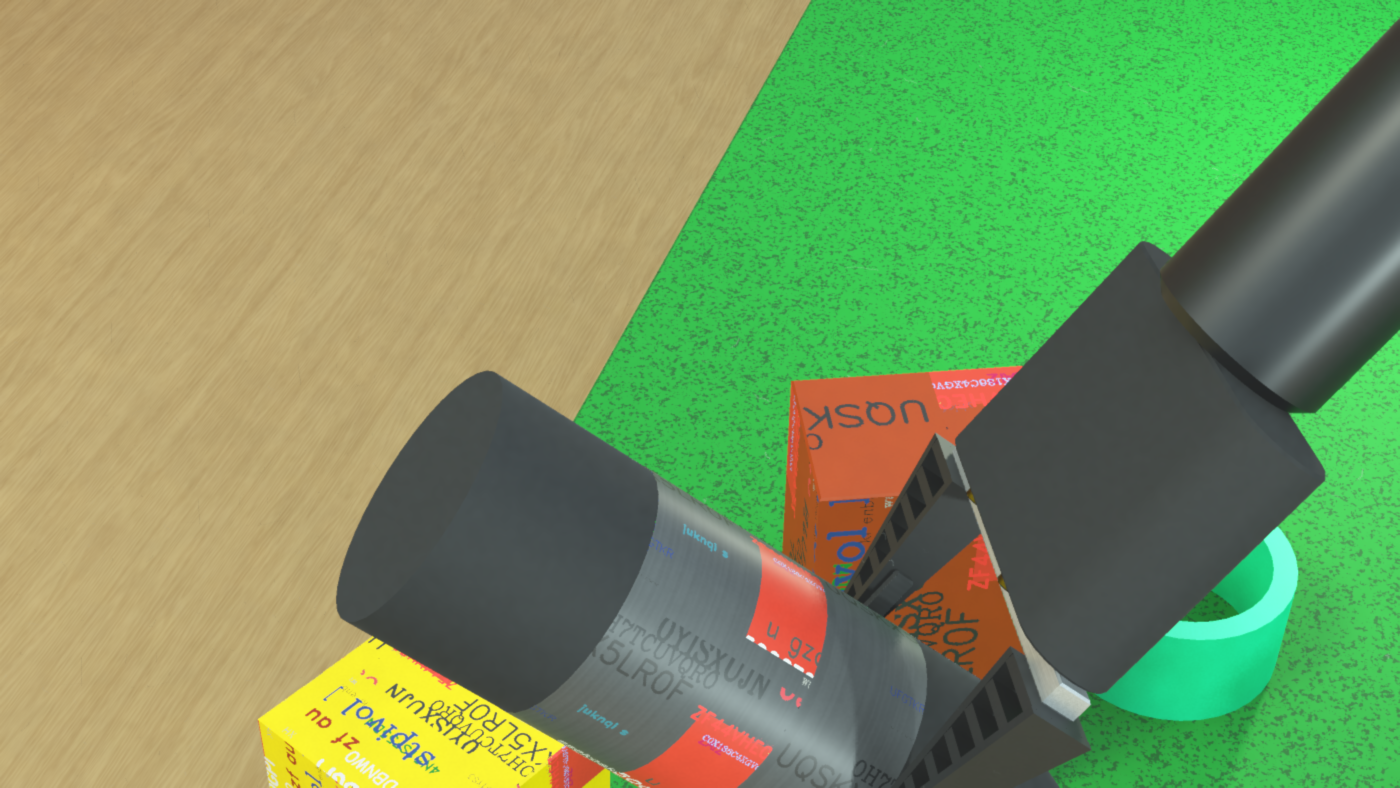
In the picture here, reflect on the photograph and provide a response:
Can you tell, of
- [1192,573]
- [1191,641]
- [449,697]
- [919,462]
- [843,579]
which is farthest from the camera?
[1191,641]

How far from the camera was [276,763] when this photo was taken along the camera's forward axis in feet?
2.04

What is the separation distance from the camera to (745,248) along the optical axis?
1136 millimetres

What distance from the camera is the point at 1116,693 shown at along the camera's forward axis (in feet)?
2.92

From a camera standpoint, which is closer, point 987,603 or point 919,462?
point 919,462

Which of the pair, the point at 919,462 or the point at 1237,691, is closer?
the point at 919,462

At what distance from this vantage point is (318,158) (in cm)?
247.6

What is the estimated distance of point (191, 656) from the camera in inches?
74.05

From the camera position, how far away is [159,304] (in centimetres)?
226.3

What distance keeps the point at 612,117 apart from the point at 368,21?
0.38 m

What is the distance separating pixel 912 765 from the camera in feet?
1.48

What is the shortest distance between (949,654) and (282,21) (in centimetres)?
208.4

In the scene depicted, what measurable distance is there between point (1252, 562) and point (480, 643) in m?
0.56

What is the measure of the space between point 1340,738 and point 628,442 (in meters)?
0.34

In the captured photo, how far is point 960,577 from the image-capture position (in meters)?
0.78

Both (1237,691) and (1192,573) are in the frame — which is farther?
(1237,691)

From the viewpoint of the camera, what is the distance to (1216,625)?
0.86 m

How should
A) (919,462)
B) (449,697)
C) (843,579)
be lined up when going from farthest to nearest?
1. (843,579)
2. (449,697)
3. (919,462)

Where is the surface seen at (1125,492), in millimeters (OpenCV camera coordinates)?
(84, 20, 428)

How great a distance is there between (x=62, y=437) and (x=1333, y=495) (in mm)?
1433

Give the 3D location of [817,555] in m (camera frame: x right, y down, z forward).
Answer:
(0.041, 0.057, 0.759)

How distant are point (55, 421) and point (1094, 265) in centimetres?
130.0

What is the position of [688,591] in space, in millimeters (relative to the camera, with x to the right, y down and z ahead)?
(-2, 40, 442)
